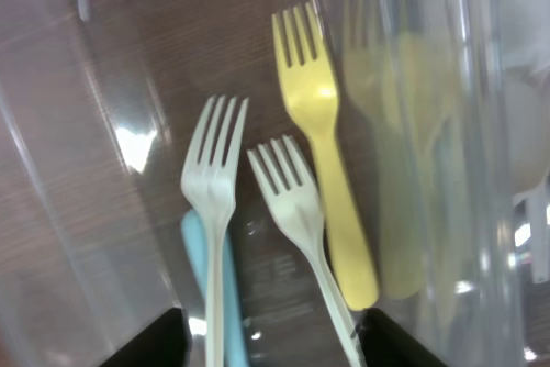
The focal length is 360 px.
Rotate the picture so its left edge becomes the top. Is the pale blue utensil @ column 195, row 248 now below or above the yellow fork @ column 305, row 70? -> above
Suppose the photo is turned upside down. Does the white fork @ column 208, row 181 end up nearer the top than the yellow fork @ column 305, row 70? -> yes
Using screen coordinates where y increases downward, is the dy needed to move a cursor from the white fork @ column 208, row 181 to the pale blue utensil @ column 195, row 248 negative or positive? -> positive
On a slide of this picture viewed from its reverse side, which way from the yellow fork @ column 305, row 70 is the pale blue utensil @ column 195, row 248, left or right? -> right
